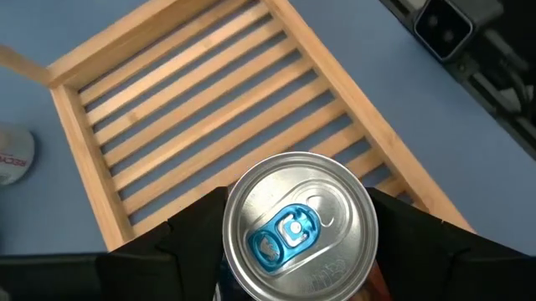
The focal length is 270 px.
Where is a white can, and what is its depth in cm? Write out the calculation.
Location: (18, 145)
Edge pixels: (17, 126), (17, 179)
Size in pixels = 179 - 126 = 53 px
Actual size ≈ 5.4 cm
Distance = focal length * actual size / size in pixels = 270 * 5.4 / 53 = 27.5 cm
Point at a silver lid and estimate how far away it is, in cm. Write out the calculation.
Location: (300, 180)
Edge pixels: (224, 226), (377, 226)
Size in pixels = 377 - 224 = 153 px
Actual size ≈ 5.1 cm
Distance = focal length * actual size / size in pixels = 270 * 5.1 / 153 = 9.0 cm
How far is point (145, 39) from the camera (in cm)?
30.0
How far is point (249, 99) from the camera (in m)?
0.26
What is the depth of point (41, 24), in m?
0.35
